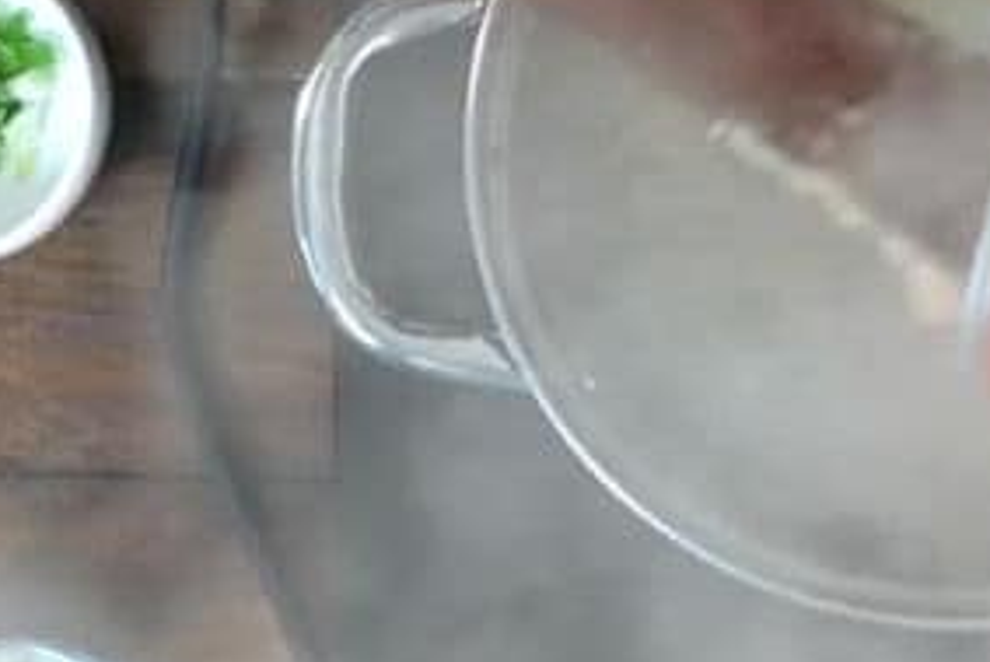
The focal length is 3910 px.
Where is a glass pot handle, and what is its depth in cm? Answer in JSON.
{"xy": [330, 187], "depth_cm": 85.8}
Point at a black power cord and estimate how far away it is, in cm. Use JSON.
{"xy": [204, 127], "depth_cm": 93.0}
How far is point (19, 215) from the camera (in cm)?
93.1
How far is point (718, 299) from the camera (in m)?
0.90
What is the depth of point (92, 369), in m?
0.93
